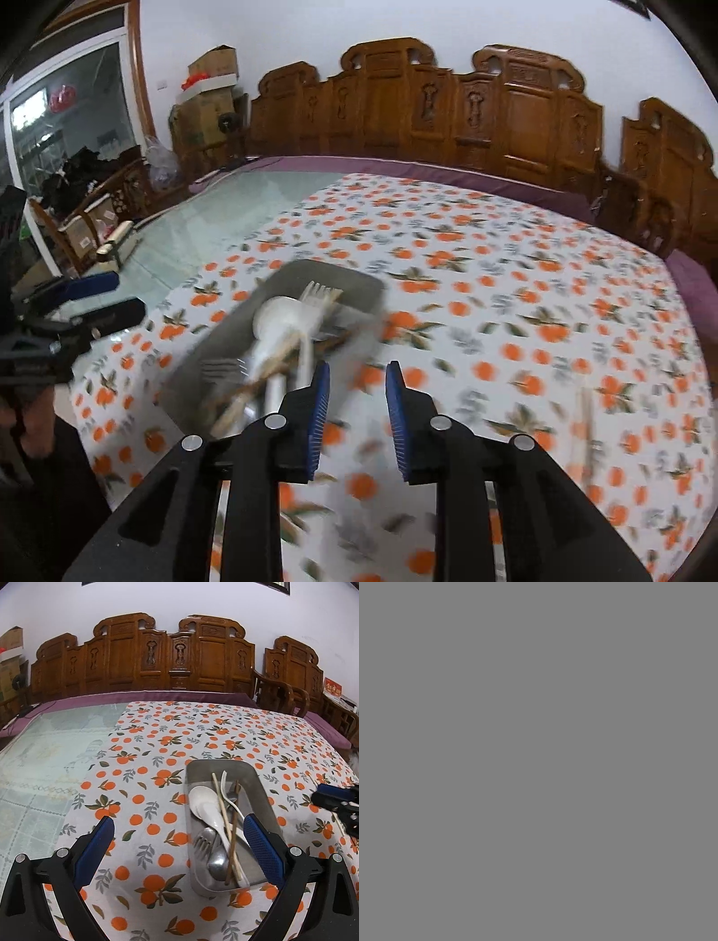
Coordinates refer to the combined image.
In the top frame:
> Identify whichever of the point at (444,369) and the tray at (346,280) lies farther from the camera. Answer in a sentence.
Between the tray at (346,280) and the point at (444,369), the one that lies farther from the camera is the tray at (346,280).
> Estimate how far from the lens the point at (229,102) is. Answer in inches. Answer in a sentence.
The z-distance from the camera to the point at (229,102) is 57.4 in.
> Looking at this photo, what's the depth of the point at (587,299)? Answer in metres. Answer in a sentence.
Measured from the camera, the point at (587,299) is 0.281 m away.
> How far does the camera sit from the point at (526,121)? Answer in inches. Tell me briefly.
The depth of the point at (526,121) is 32.1 in.
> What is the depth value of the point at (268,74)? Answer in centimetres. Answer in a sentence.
The point at (268,74) lies at roughly 132.6 cm from the camera.
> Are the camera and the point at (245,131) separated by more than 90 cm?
Yes.
